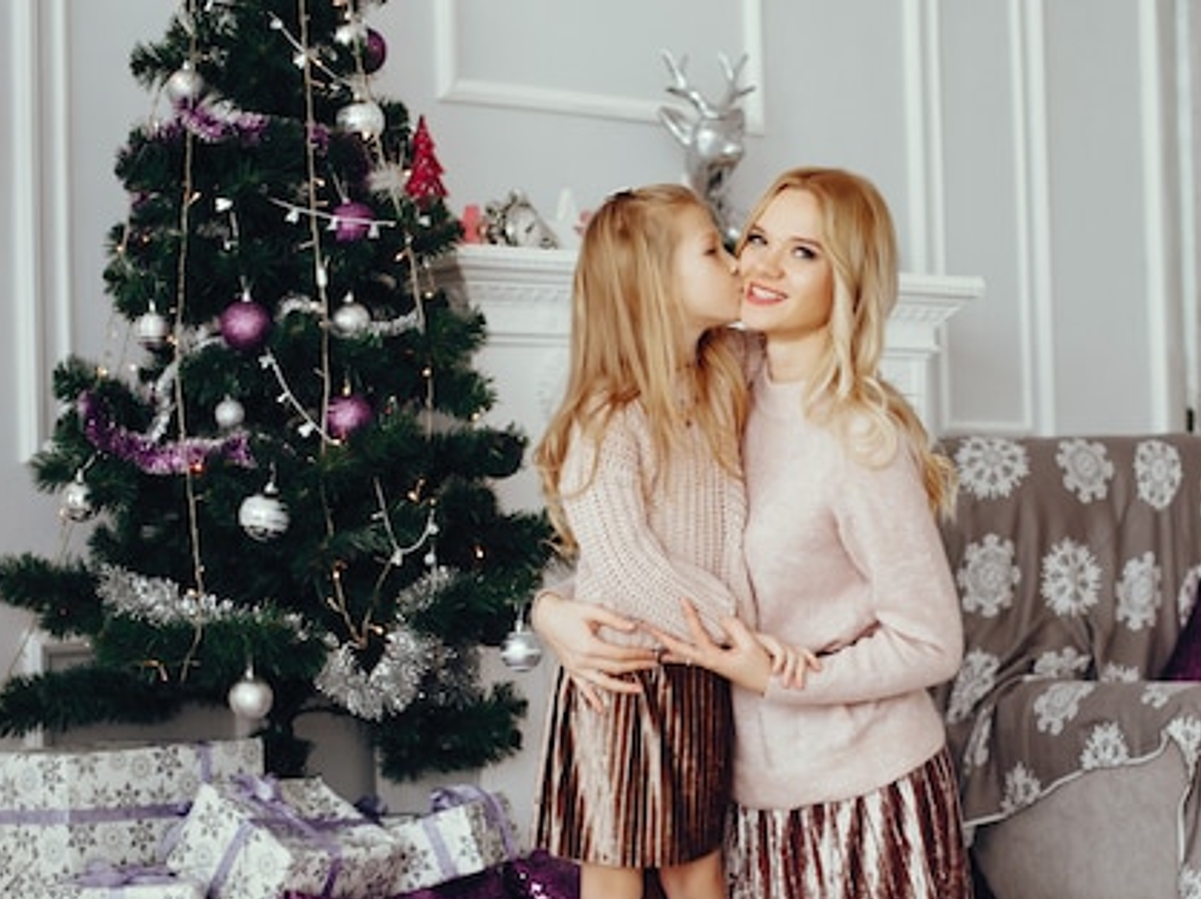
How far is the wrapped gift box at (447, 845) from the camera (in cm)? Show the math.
Edges: (397, 878), (520, 842)
Actual size: about 17.7 cm
Size in the image = sqrt((520 - 397)^2 + (878 - 842)^2) = 128 px
Focal length: about 2160 px
Distance from the camera = focal length * actual size / size in the image = 2160 * 17.7 / 128 = 298.7 cm
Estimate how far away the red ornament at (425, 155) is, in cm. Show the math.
Edges: (419, 116), (433, 201)
Actual size: about 13.6 cm
Size in the image = sqrt((433 - 419)^2 + (201 - 116)^2) = 86 px
Distance from the camera = focal length * actual size / size in the image = 2160 * 13.6 / 86 = 341.6 cm
